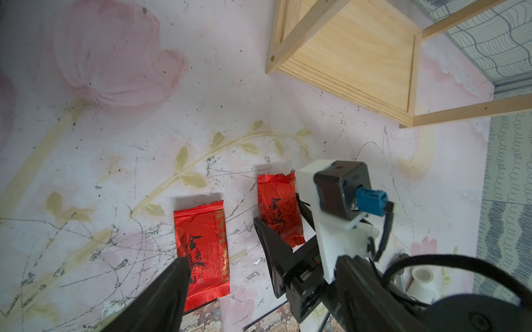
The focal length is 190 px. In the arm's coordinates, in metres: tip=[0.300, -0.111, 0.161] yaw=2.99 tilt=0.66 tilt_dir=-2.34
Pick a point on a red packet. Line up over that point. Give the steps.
Red packet: pixel (200, 222)
Where the gripper would land: (215, 214)
Offset right in the image: about -0.017 m
Offset up in the image: about -0.006 m
Image right, in the arm's axes = (cos(yaw), sin(yaw)) = (cos(2.99), sin(2.99)) = (-0.989, 0.151)
Image up, in the arm's axes = (-sin(yaw), cos(yaw)) = (-0.151, -0.989)
Move = offset right * image right + offset up * image up = -0.017 * (-0.989, 0.151) + (-0.006) * (-0.151, -0.989) = (0.018, 0.003) m
Target = tip + move = (0.300, -0.111) + (0.018, 0.003) = (0.318, -0.108) m
Distance to move = sqrt(0.018^2 + 0.003^2) = 0.018 m
Lined up already (within 0.02 m)? 0.018 < 0.02, so yes
